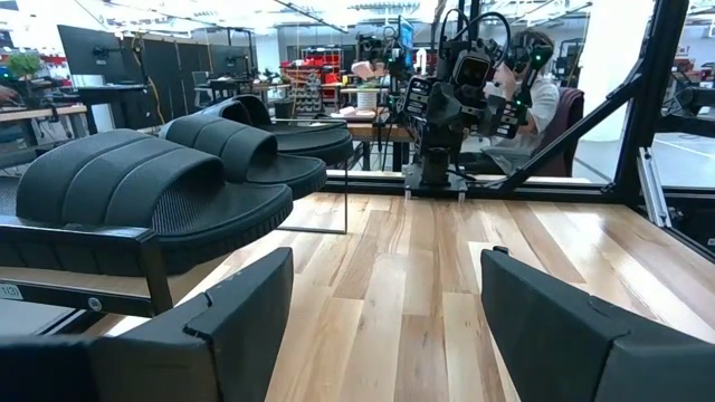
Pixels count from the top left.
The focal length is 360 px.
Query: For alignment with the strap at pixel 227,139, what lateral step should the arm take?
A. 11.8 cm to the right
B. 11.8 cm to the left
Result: B
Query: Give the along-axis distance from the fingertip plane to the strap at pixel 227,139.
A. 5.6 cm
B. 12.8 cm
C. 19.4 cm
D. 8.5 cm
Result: C
